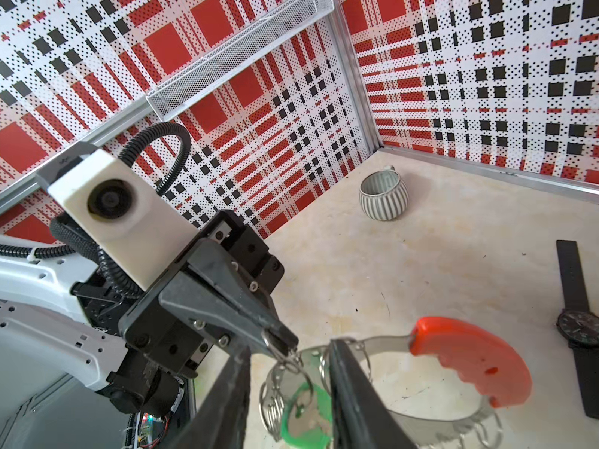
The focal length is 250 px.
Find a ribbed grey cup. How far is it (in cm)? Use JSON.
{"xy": [375, 186], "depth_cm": 58.1}
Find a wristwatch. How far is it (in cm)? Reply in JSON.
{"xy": [582, 328], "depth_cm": 28.9}
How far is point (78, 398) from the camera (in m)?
0.634
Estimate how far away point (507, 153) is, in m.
0.526
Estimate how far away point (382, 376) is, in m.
0.357
